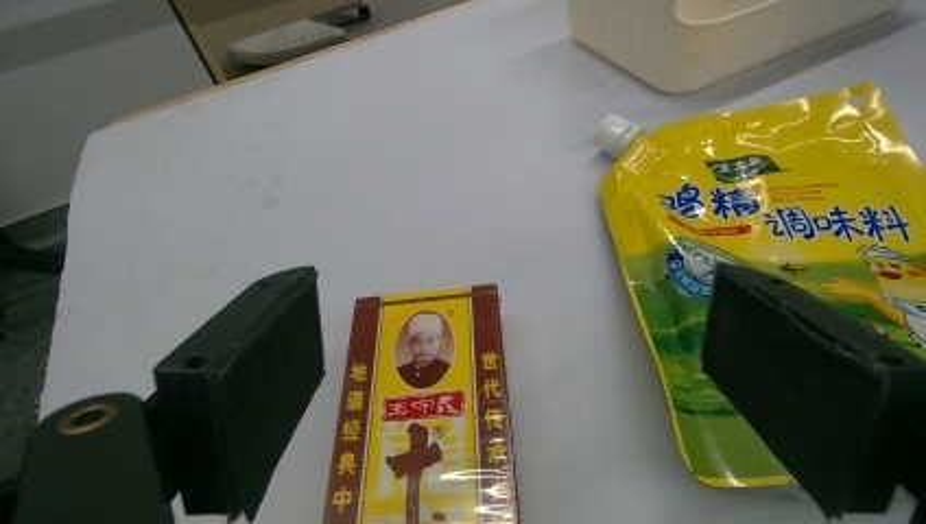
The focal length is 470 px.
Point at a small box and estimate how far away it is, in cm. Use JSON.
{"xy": [422, 457], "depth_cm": 14.7}
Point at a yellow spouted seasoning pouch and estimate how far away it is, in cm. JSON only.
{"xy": [776, 188], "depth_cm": 22.0}
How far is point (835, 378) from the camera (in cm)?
5.7
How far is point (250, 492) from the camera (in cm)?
7.1
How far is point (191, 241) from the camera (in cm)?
26.8
